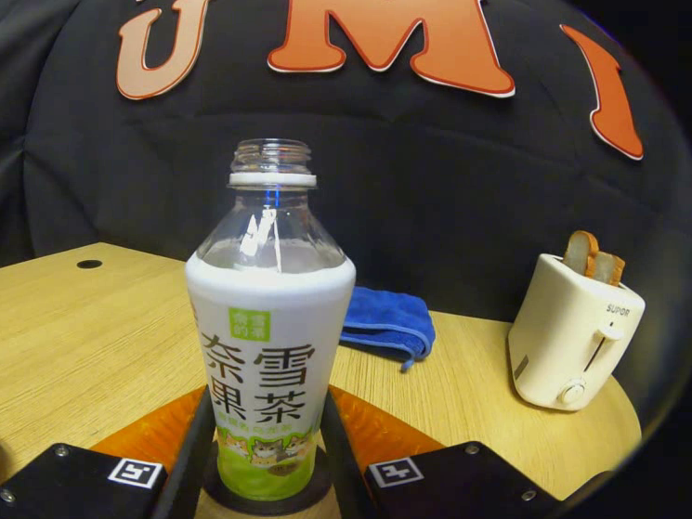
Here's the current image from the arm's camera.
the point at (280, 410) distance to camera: 0.081 metres
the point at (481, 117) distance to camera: 0.311 metres
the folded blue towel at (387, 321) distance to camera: 0.326 metres
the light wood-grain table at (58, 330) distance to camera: 0.199 metres
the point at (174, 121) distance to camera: 0.375 metres
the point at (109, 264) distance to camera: 0.403 metres
